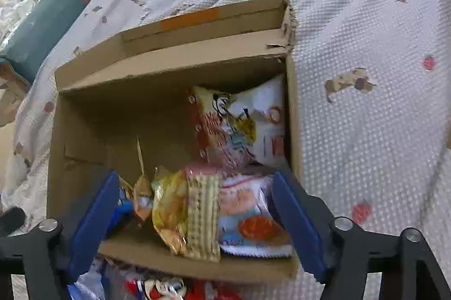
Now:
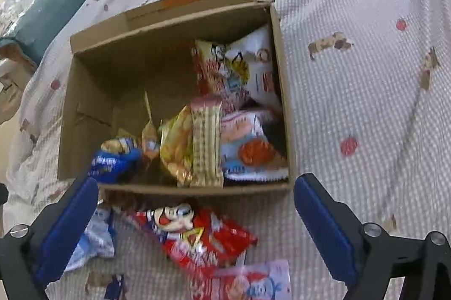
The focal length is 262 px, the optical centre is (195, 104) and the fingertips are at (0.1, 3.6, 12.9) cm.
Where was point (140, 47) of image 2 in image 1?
[133, 88]
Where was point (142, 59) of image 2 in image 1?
[136, 98]
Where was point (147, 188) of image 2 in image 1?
[137, 255]
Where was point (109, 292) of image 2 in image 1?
out of view
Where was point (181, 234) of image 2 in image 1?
out of view
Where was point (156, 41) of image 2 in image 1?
[150, 84]
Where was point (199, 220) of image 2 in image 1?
[191, 296]
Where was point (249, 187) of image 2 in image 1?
[248, 265]
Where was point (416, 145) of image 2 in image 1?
[434, 216]
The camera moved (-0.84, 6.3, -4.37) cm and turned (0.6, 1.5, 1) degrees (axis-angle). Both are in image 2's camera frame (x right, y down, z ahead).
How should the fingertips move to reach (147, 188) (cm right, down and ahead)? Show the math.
Match in image 1: (137, 255)
Lens distortion: too large to triangulate
Depth by eye ≈ 24.9 cm
Right of the camera ≈ -4.8 cm
Down from the camera ≈ 8.4 cm
From the fingertips = (right, down, depth) − fingertips = (-4.8, 8.4, 24.9) − (0.1, 3.6, 12.9) = (-4.9, 4.8, 12.0) cm
Is that point where the fingertips would close? no
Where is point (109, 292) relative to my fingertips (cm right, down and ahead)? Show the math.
Match in image 1: out of view, so can't triangulate
Depth by eye ≈ 24.3 cm
Right of the camera ≈ -10.3 cm
Down from the camera ≈ 22.7 cm
From the fingertips = (right, down, depth) − fingertips = (-10.3, 22.7, 24.3) − (0.1, 3.6, 12.9) = (-10.4, 19.1, 11.4) cm
Is that point where the fingertips would close? no
